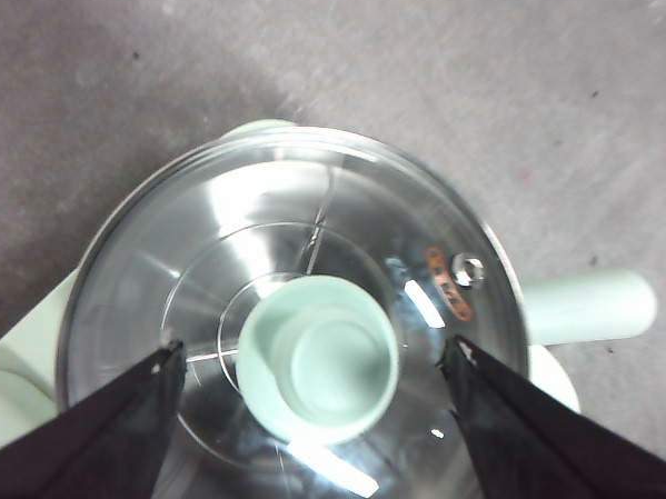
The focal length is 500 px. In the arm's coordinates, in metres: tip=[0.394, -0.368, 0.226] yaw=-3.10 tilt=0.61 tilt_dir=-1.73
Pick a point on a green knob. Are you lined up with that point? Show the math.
Green knob: at (321, 357)
Spot straight below the gripper: (319, 354)
Offset right in the picture ~ 0.000 m
Offset up in the picture ~ -0.001 m
Picture right, in the arm's axes = (cos(yaw), sin(yaw)) = (cos(-3.10), sin(-3.10)) = (-0.999, -0.042)
Picture up, in the arm's axes = (-sin(yaw), cos(yaw)) = (0.042, -0.999)
Move = offset right * picture right + offset up * picture up = 0.000 * (-0.999, -0.042) + (-0.001) * (0.042, -0.999) = (0.000, 0.001) m
Target = tip + move = (0.394, -0.368) + (0.000, 0.001) = (0.394, -0.367) m
Distance to move = sqrt(0.000**2 + 0.001**2) = 0.001 m
Lined up (within 0.02 m)? 0.001 < 0.02, so yes
